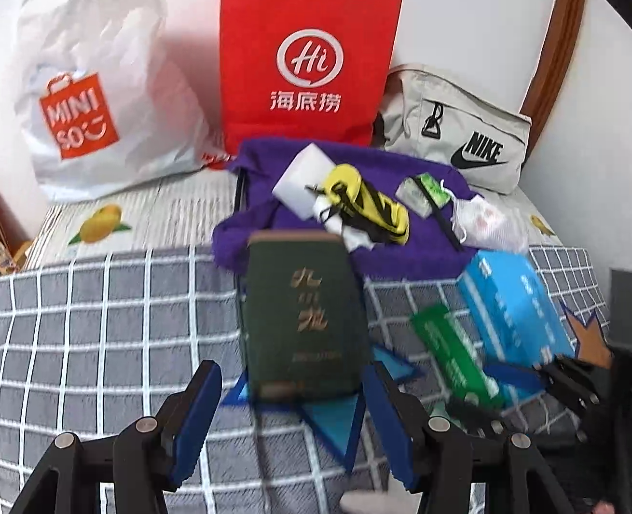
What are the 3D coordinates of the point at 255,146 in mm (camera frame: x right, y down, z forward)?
(-80, -152, 381)

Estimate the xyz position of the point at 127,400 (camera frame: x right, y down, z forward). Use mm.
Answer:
(-145, 107, 175)

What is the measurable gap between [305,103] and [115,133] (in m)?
0.246

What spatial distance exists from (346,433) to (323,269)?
12.4 cm

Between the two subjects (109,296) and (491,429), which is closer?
(491,429)

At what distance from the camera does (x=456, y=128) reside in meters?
0.417

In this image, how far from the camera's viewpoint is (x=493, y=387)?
230 mm

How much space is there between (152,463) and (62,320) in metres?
0.239

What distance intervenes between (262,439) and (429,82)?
0.516m

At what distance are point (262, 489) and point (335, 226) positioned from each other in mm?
222

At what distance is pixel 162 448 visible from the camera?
0.195 ft

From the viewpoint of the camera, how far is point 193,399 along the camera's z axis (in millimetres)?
79

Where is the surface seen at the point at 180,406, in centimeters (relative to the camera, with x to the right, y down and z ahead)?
(-4.1, 4.5, 7.5)

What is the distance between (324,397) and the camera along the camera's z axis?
0.655 feet

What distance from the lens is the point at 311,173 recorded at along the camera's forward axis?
0.317 metres

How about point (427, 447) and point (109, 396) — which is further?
point (109, 396)

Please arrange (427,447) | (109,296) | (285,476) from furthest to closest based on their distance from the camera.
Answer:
(109,296) → (285,476) → (427,447)

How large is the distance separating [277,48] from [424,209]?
279 millimetres

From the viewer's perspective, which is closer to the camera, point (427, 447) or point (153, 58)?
point (427, 447)

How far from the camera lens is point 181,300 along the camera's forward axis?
0.234 metres

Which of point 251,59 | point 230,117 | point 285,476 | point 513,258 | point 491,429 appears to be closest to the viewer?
point 491,429

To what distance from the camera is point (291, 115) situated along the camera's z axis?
0.382 m

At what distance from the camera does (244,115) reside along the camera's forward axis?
14.57 inches
